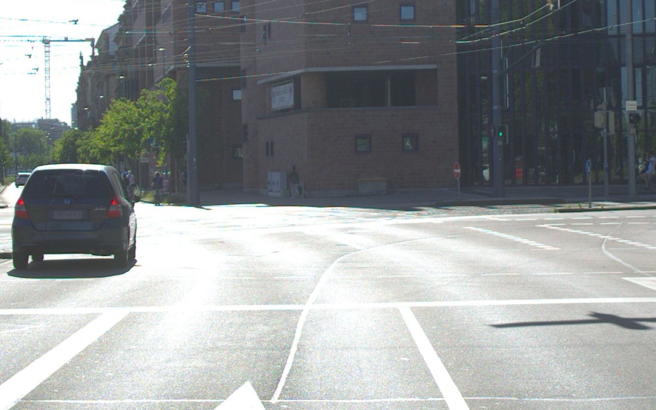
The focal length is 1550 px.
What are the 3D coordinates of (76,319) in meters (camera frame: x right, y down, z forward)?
(-2.44, 1.09, 15.06)

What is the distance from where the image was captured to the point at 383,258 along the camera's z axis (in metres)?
24.3

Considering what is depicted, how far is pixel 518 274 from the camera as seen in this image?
66.9ft

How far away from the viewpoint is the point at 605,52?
75731mm

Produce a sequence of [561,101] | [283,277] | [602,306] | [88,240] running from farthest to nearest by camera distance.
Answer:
[561,101], [88,240], [283,277], [602,306]

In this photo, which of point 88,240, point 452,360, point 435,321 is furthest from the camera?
point 88,240

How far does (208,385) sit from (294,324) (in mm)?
3782

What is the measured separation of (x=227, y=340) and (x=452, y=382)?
9.99ft

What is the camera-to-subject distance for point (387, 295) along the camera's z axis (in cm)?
1746

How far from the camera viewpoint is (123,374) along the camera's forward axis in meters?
11.1

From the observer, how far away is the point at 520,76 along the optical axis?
230 ft

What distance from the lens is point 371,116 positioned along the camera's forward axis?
7872cm

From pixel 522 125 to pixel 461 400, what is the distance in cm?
6153

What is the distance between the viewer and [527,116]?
77.4 m

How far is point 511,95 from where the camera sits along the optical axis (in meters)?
70.5

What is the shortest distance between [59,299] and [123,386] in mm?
6706

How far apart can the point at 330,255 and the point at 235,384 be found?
1453cm

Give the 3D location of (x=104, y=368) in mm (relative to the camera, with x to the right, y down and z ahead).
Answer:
(-1651, 1193, 11459)

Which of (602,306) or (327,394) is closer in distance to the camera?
(327,394)

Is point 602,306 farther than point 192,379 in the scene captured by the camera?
Yes

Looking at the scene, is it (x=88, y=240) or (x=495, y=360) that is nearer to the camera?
(x=495, y=360)

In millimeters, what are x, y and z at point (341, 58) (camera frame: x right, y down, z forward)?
(697, -7389, 78739)

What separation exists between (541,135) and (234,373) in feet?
221
